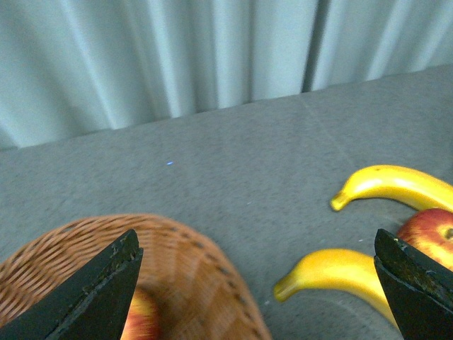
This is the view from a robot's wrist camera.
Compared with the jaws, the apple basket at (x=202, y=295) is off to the left.
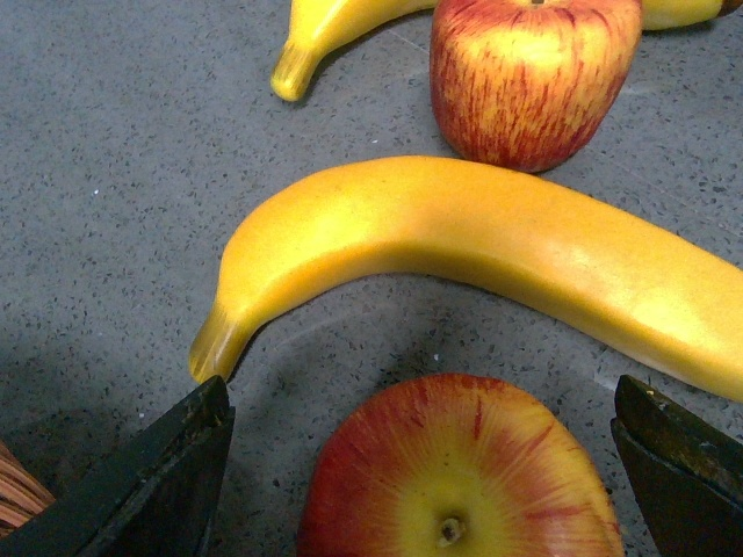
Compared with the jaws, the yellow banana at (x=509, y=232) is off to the right.
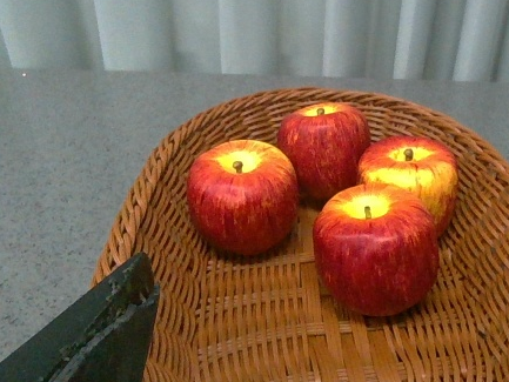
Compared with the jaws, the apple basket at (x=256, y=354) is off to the left.
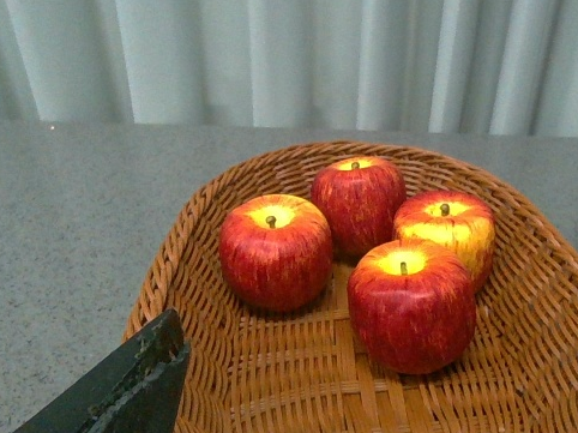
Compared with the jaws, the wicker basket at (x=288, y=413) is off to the left.
